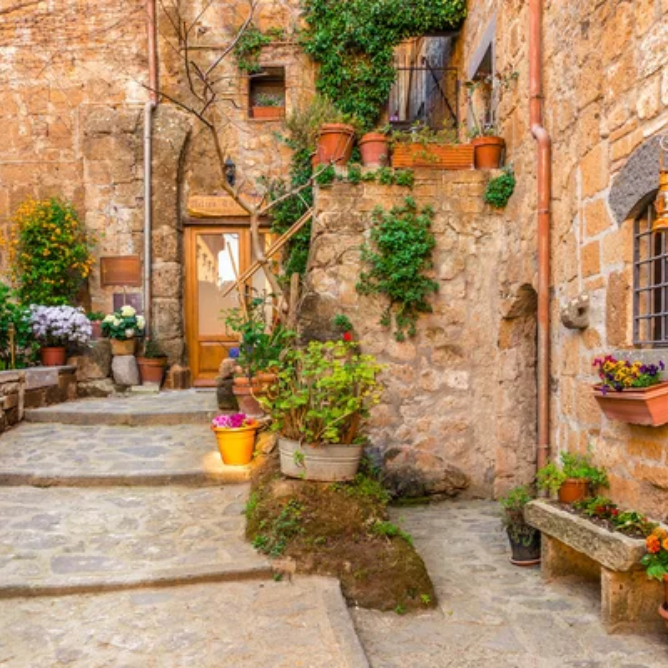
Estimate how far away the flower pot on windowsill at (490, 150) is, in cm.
536.3
